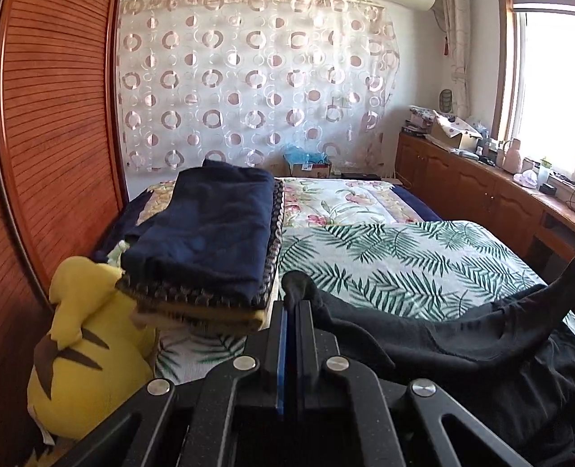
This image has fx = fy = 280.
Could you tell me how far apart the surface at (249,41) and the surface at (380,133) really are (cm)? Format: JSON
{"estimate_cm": 126}
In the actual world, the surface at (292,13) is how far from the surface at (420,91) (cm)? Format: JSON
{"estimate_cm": 125}
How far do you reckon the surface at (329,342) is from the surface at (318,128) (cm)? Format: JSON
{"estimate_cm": 214}
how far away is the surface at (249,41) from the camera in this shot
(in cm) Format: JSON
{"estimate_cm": 162}
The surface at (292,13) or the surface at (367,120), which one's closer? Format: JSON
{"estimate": "surface at (292,13)"}
